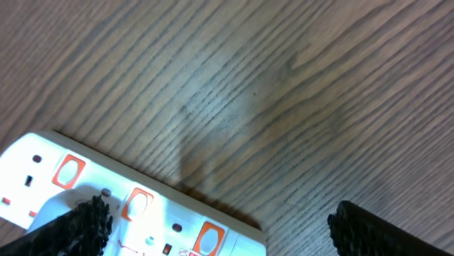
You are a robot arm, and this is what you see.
Q: Compute the lateral displacement of the white socket strip from the center of the fingertips. Use centimeters. No need to be exact. Number only. Positive means right.
A: -12
Q: How far forward along the gripper's axis does the white socket strip sit relative to the gripper's fingertips, in centimeters? No need to be exact. Number only.
A: 6
